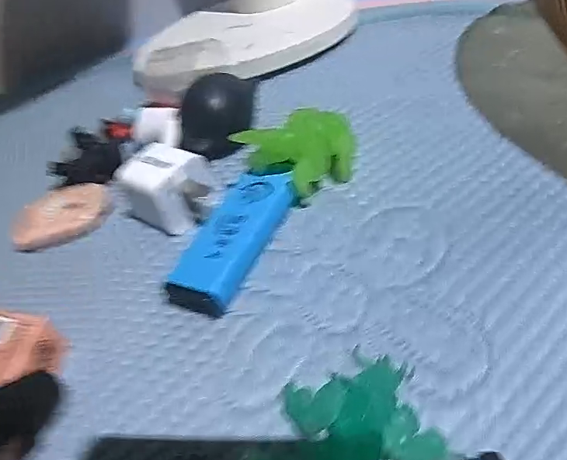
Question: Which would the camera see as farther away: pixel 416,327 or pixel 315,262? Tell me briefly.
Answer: Of pixel 416,327 and pixel 315,262, the one farther from the camera is pixel 315,262.

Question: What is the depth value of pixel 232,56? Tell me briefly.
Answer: In camera coordinates, pixel 232,56 has a depth of 282 millimeters.

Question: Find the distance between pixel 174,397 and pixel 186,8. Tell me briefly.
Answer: Between pixel 174,397 and pixel 186,8, the distance is 392 millimeters.

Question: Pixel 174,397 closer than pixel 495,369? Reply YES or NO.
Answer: NO

